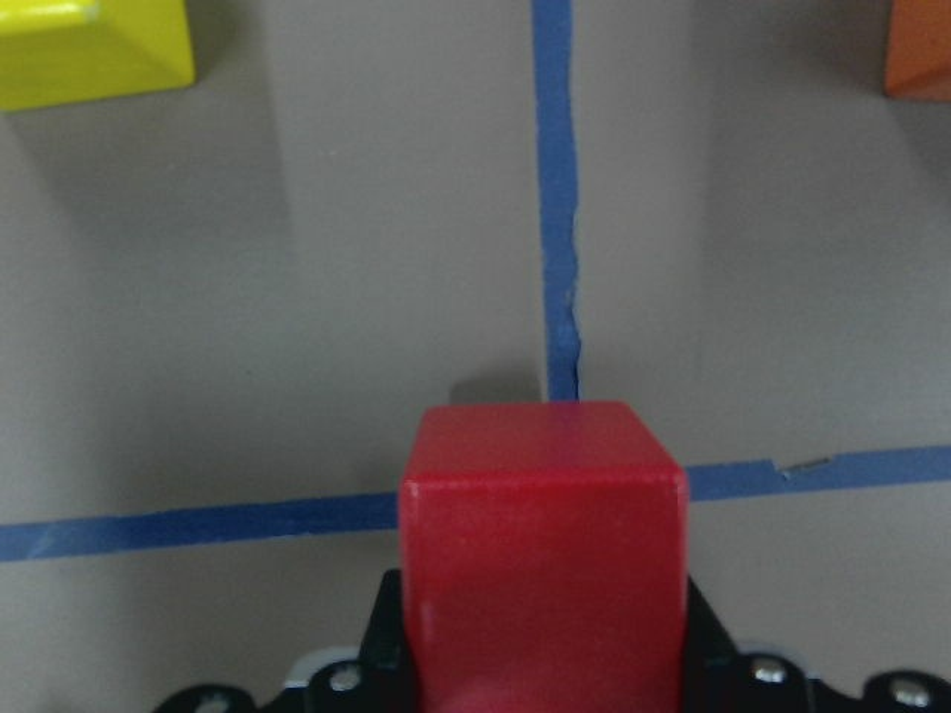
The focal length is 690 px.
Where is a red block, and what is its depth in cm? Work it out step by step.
Location: (543, 511)
Endpoints: (403, 557), (684, 557)
Apparent size = 684 − 403 = 281 px
Physical size ≈ 4.8 cm
Depth = focal length × physical size ÷ apparent size = 690 × 4.8 ÷ 281 = 11.8 cm
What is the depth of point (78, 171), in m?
0.166
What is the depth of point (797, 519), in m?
0.186
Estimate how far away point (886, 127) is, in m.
0.172
